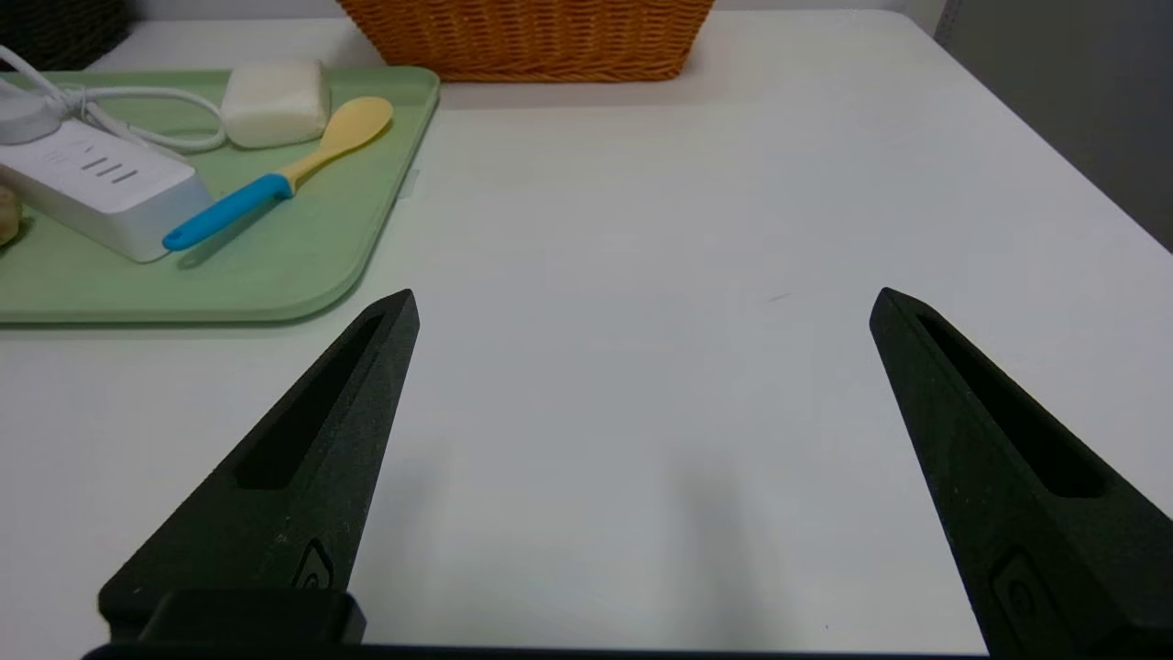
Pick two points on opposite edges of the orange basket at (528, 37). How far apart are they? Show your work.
Actual size ≈ 23.1 cm
Edge pixels: (370, 41), (694, 41)
Size in pixels = 694 − 370 = 324 px
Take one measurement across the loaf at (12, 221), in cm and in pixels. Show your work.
Actual size ≈ 2.6 cm
Edge pixels: (12, 191), (12, 241)
Size in pixels = 241 − 191 = 50 px
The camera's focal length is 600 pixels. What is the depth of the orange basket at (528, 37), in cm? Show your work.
Depth = focal length × actual size ÷ size in pixels = 600 × 23.1 ÷ 324 = 42.8 cm
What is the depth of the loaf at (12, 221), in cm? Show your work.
Depth = focal length × actual size ÷ size in pixels = 600 × 2.6 ÷ 50 = 31.2 cm
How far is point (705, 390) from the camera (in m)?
0.24
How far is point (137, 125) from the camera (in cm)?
39.6
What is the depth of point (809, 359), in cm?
24.7
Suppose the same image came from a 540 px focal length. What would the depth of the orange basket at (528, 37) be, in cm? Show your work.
Depth = focal length × actual size ÷ size in pixels = 540 × 23.1 ÷ 324 = 38.5 cm
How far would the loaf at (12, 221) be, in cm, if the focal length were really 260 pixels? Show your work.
Depth = focal length × actual size ÷ size in pixels = 260 × 2.6 ÷ 50 = 13.5 cm
